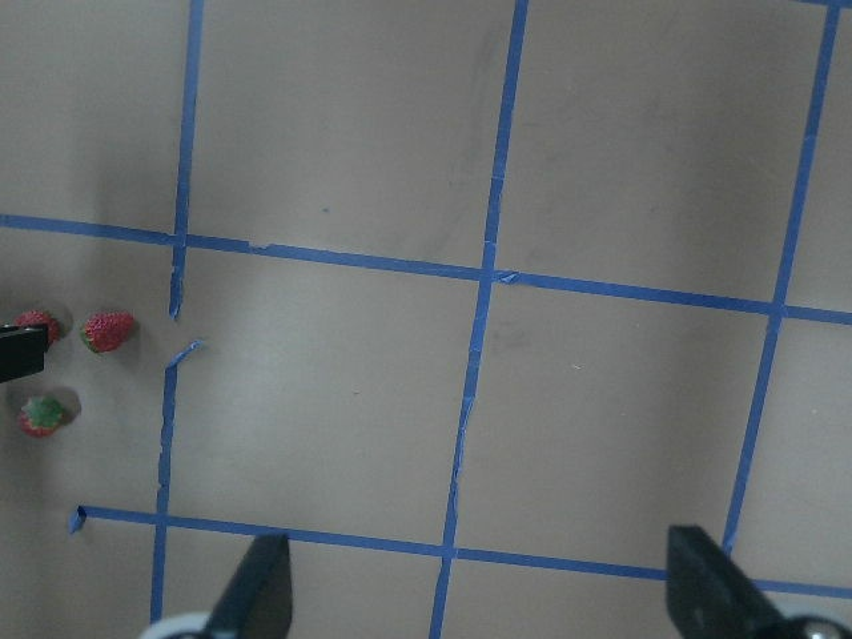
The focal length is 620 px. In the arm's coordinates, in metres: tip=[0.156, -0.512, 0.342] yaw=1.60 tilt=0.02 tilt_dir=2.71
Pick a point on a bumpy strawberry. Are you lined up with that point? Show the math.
Bumpy strawberry: at (104, 332)
Where the gripper would land: (443, 357)
Error right in the picture ≈ -0.258 m
Error up in the picture ≈ 0.031 m
Picture right, in the arm's axes = (cos(yaw), sin(yaw)) = (cos(1.60), sin(1.60)) = (-0.029, 1.000)
Picture up, in the arm's axes = (-sin(yaw), cos(yaw)) = (-1.000, -0.029)
Move = error right * picture right + error up * picture up = -0.258 * (-0.029, 1.000) + 0.031 * (-1.000, -0.029) = (-0.024, -0.259) m
New position = tip + move = (0.156, -0.512) + (-0.024, -0.259) = (0.132, -0.771) m
Distance to move = sqrt((-0.024)^2 + (-0.259)^2) = 0.260 m
Lined up (within 0.02 m)? 0.260 >= 0.02, so no
